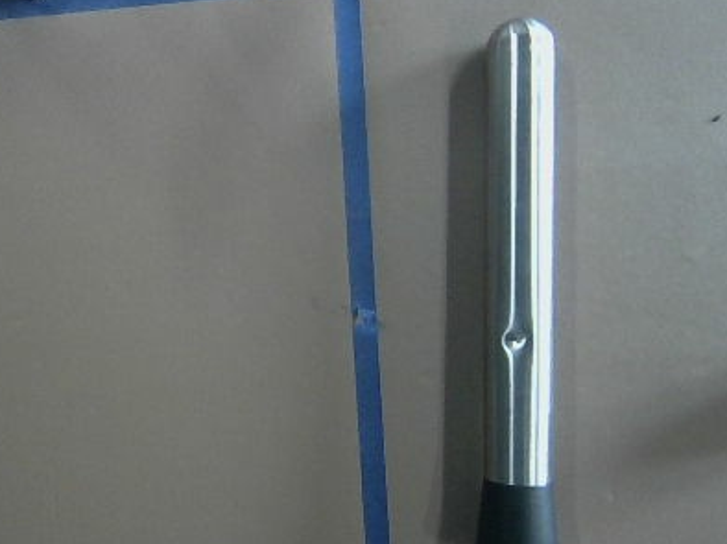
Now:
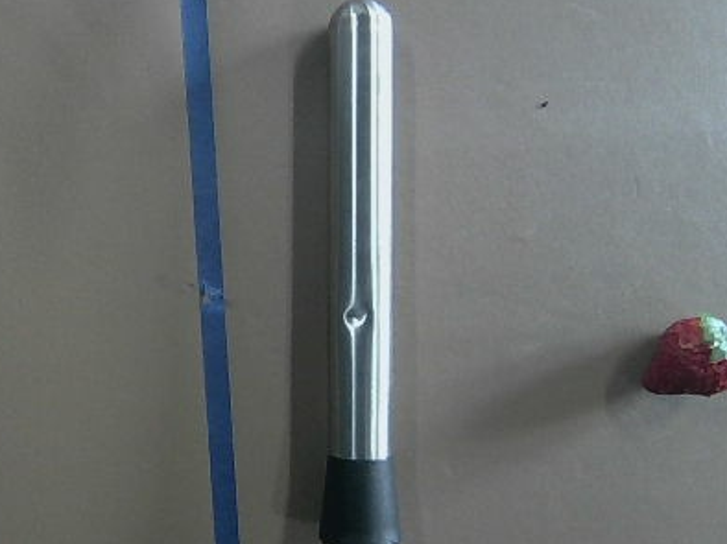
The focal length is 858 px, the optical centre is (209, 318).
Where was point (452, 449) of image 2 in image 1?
[614, 474]
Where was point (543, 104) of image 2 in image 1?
[715, 118]
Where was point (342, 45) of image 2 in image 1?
[501, 66]
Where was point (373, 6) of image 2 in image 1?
[534, 25]
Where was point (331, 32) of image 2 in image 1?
[489, 52]
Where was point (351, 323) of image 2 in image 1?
[509, 346]
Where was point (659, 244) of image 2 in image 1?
out of view
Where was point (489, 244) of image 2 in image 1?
[656, 264]
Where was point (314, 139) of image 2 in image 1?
[470, 159]
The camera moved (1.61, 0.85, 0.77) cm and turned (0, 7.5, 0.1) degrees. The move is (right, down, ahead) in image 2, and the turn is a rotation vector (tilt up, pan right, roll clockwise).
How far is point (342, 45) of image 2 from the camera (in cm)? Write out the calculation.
Match in image 1: (501, 66)
Lens distortion: small
Without the rotation = (501, 66) rotated by (0, -7.5, -0.1) degrees = (380, 74)
Disparity in x = 380 - 342 = 38 px
Pixels from centre = 380 - 209 = 171 px
Depth = (focal length * move right - pixels from centre * move ahead) / disparity = (858 * 1.61 - 171 * 0.77) / 38 = (1381.38 - 131.67) / 38 = 1249.71 / 38 = 32.9 cm
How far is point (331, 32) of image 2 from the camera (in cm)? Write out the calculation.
Match in image 1: (489, 52)
Lens distortion: small
Without the rotation = (489, 52) rotated by (0, -7.5, -0.1) degrees = (369, 60)
Disparity in x = 369 - 331 = 38 px
Pixels from centre = 369 - 209 = 160 px
Depth = (focal length * move right - pixels from centre * move ahead) / disparity = (858 * 1.61 - 160 * 0.77) / 38 = (1381.38 - 123.2) / 38 = 1258.18 / 38 = 33.1 cm
